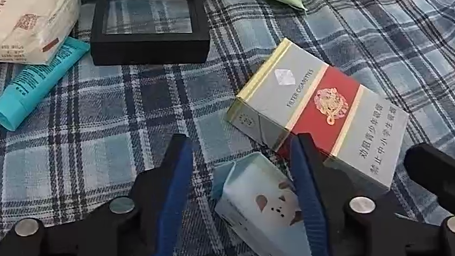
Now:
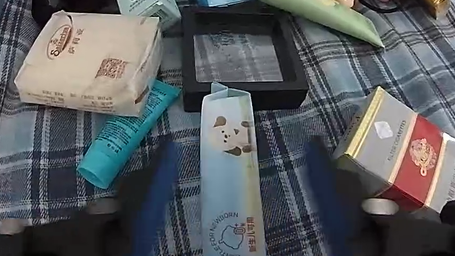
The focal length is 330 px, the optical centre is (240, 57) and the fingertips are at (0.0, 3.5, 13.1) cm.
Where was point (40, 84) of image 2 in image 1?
out of view
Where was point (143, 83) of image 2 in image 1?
[51, 34]
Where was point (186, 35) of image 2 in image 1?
out of view
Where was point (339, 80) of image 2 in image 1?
[252, 38]
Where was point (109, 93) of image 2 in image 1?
[21, 42]
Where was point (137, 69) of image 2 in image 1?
[46, 21]
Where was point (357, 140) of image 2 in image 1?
[252, 85]
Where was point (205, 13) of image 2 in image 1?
out of view
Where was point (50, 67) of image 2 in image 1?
out of view
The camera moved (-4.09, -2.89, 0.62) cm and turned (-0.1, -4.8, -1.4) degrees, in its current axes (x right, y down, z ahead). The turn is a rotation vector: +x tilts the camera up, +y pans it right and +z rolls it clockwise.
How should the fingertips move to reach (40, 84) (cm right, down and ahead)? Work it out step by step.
In image 1: out of view, so can't triangulate
Depth by eye: about 15.4 cm
Right of the camera: about -10.8 cm
Down from the camera: about 1.4 cm
Offset = (right, down, depth) - fingertips = (-10.8, 1.4, 15.4) - (0.0, 3.5, 13.1) = (-10.8, -2.1, 2.3) cm
Between the fingers? no
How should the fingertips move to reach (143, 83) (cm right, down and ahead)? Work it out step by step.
In image 1: (51, 34)
Lens distortion: too large to triangulate
Depth by eye: about 16.4 cm
Right of the camera: about -5.0 cm
Down from the camera: about 1.3 cm
Offset = (right, down, depth) - fingertips = (-5.0, 1.3, 16.4) - (0.0, 3.5, 13.1) = (-5.0, -2.2, 3.3) cm
Between the fingers? no
